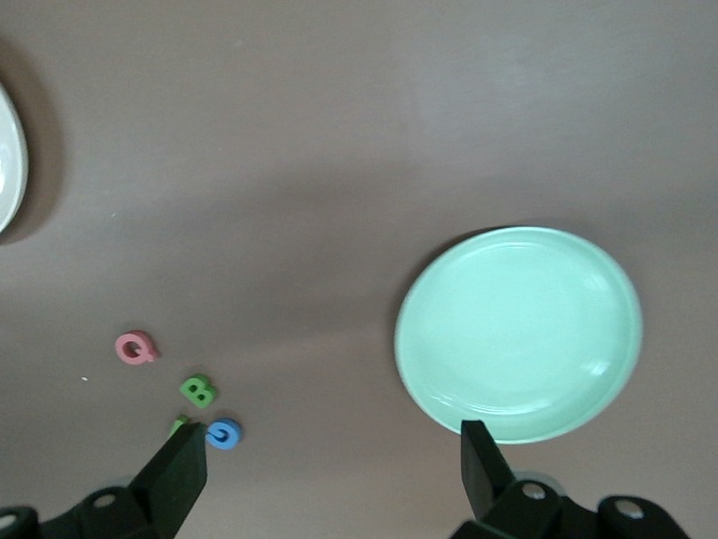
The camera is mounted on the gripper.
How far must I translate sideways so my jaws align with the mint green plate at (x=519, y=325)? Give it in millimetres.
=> Right 152 mm.
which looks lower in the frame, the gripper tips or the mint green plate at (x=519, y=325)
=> The gripper tips.
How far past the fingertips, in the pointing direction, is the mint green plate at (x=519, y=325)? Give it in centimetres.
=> ~21.6 cm.
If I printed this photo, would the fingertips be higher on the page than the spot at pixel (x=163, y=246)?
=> No.
